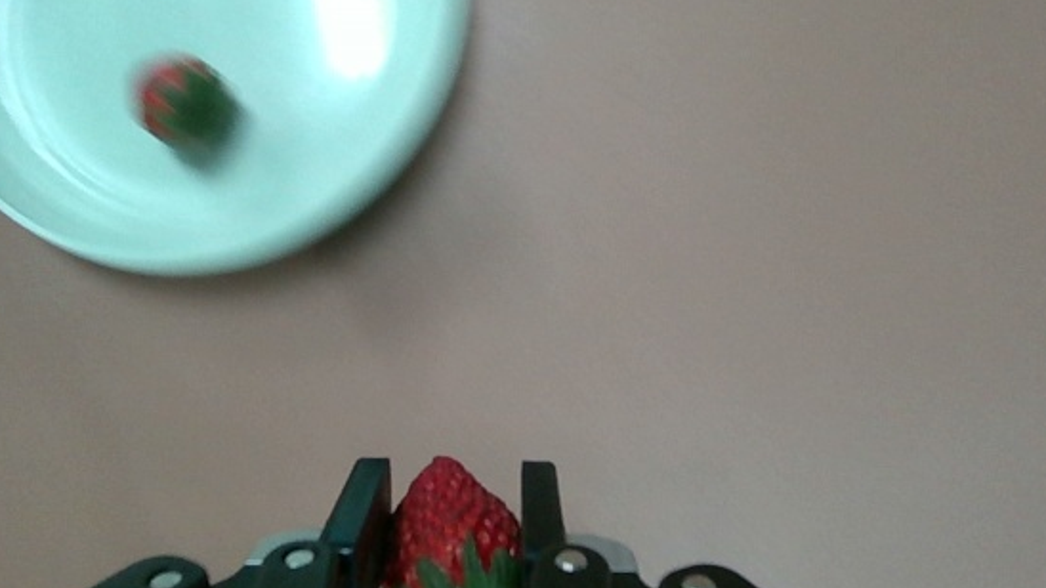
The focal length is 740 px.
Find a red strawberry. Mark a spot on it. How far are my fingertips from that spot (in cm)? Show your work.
Where the fingertips would meet: at (453, 532), depth ≈ 16.4 cm
Red strawberry: at (186, 105), depth ≈ 25.6 cm
Ahead = object depth - fingertip depth = 25.6 - 16.4 = 9.2 cm
Right of the fingertips ≈ -9.9 cm
Down from the fingertips ≈ -11.3 cm
Total distance = √(ahead² + right² + down²) = √(9.2² + (-9.9)² + (-11.3)²) = 17.6 cm
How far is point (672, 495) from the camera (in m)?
0.27
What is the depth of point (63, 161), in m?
0.27
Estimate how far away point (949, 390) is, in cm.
27.2
